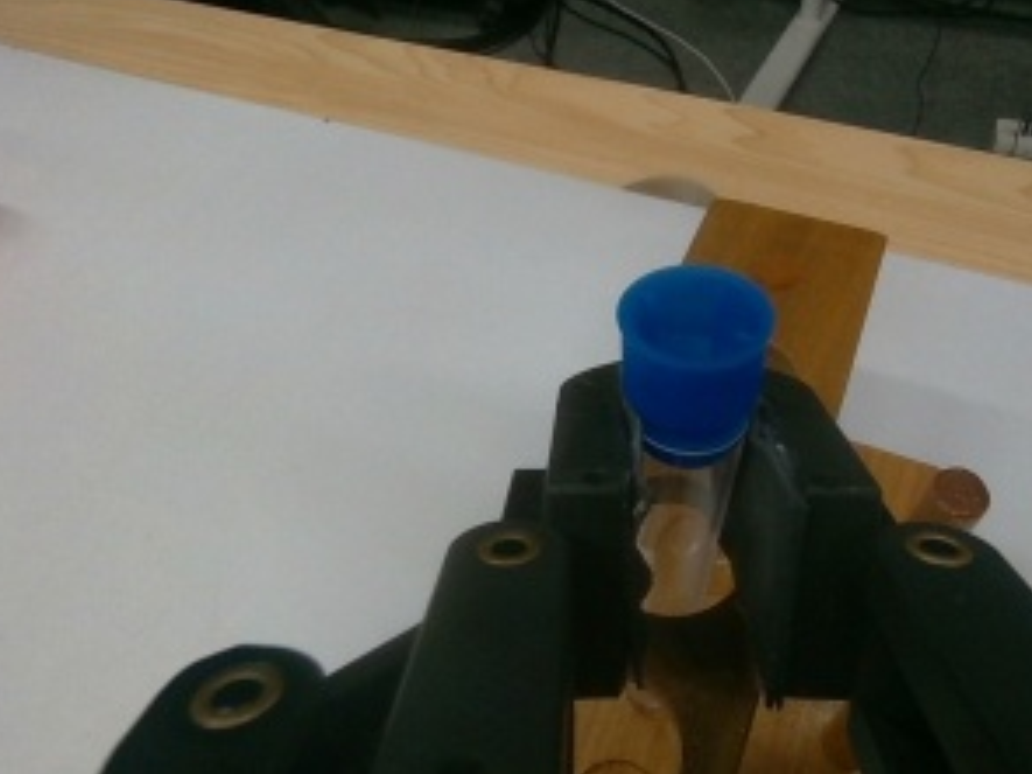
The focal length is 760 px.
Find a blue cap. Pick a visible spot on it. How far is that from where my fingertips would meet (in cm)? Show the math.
Where the fingertips would meet: at (663, 435), depth ≈ 11.2 cm
Blue cap: at (694, 313), depth ≈ 6.8 cm
Ahead = object depth − fingertip depth = 6.8 − 11.2 = -4.4 cm
Right of the fingertips ≈ -0.1 cm
Down from the fingertips ≈ -1.3 cm
Straight-line distance = √(ahead² + right² + down²) = √((-4.4)² + (-0.1)² + (-1.3)²) = 4.6 cm
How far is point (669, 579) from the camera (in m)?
0.087
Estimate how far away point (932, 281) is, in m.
0.251
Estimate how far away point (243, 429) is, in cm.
23.2
